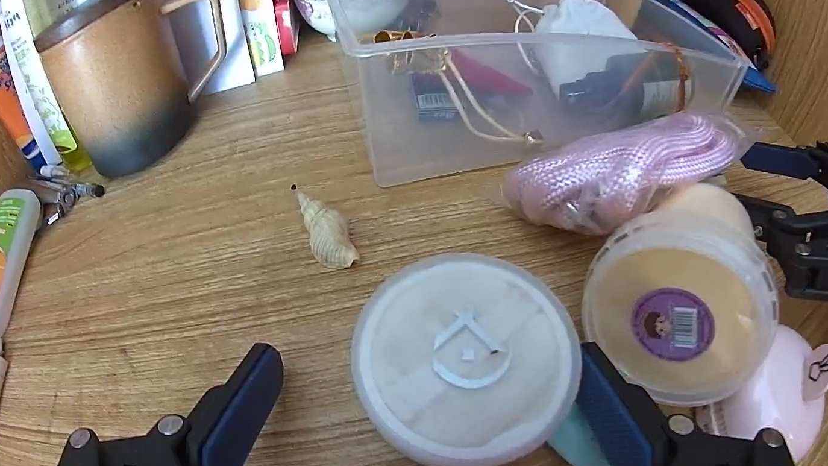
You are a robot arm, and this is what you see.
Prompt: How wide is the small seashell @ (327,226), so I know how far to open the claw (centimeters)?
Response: 1.6 centimeters.

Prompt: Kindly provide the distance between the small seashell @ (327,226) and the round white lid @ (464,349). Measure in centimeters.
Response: 7.5 centimeters.

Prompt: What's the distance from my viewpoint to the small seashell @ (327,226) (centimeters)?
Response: 14.1 centimeters.

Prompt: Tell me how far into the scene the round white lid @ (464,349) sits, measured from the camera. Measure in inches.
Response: 3.8 inches.

